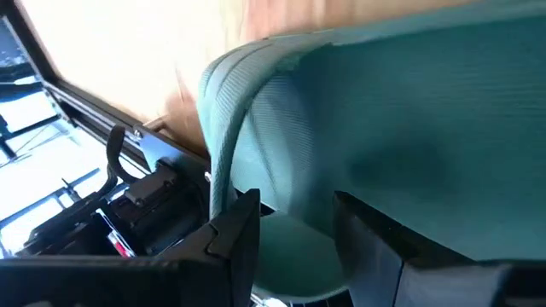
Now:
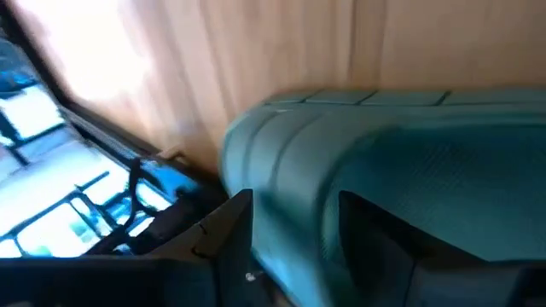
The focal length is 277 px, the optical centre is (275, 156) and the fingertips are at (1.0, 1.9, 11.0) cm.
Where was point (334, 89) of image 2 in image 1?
[310, 29]
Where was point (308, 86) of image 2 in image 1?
[286, 31]
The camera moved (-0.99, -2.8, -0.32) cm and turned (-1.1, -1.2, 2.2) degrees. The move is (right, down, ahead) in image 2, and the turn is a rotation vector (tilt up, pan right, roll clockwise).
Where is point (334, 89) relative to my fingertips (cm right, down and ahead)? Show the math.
Match in image 1: (310, 29)
Lens distortion: small
With the camera's turn undone = (310, 29) rotated by (1.1, 1.2, -2.2) degrees = (311, 21)
Disparity in y = 21 − 89 = -68 px
Pixels from centre = 21 − 156 = -135 px
Depth = (focal length × move down − pixels from centre × move ahead) / disparity = (277 × (-2.8) − (-135) × (-0.32)) / (-68) = (-775.6 − 43.2) / (-68) = -818.8 / (-68) = 12.0 cm
Right of the camera = (x − centre x) × depth / focal length = (334 − 275) × 12.0 / 277 = 2.6 cm
Down from the camera = (y − centre y) × depth / focal length = (89 − 156) × 12.0 / 277 = -2.9 cm
Offset = (right, down, depth) − fingertips = (2.6, -2.9, 12.0) − (1.0, 1.9, 11.0) = (1.6, -4.8, 1.0) cm
If I closed now, would that point be between the fingertips? no
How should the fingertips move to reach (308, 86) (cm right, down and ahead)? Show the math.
Match in image 1: (286, 31)
Lens distortion: small
With the camera's turn undone = (286, 31) rotated by (1.1, 1.2, -2.2) degrees = (287, 24)
Disparity in y = 24 − 86 = -62 px
Pixels from centre = 24 − 156 = -132 px
Depth = (focal length × move down − pixels from centre × move ahead) / disparity = (277 × (-2.8) − (-132) × (-0.32)) / (-62) = (-775.6 − 42.24) / (-62) = -817.84 / (-62) = 13.2 cm
Right of the camera = (x − centre x) × depth / focal length = (308 − 275) × 13.2 / 277 = 1.6 cm
Down from the camera = (y − centre y) × depth / focal length = (86 − 156) × 13.2 / 277 = -3.3 cm
Offset = (right, down, depth) − fingertips = (1.6, -3.3, 13.2) − (1.0, 1.9, 11.0) = (0.6, -5.2, 2.2) cm
If I closed now, would that point be between the fingertips? no
